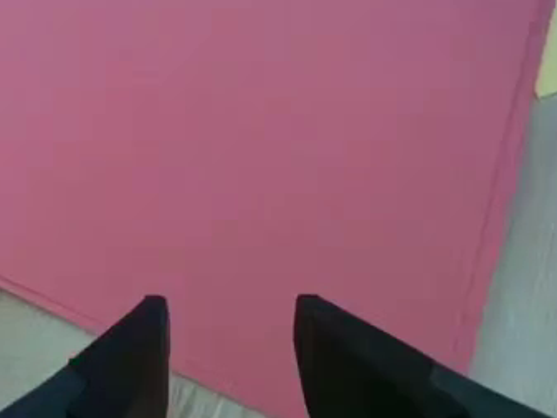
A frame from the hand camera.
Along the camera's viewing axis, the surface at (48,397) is 6 centimeters out.
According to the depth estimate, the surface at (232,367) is 17 centimeters from the camera.
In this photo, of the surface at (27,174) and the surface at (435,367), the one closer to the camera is the surface at (435,367).
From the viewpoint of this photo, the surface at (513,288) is 20 centimeters away.
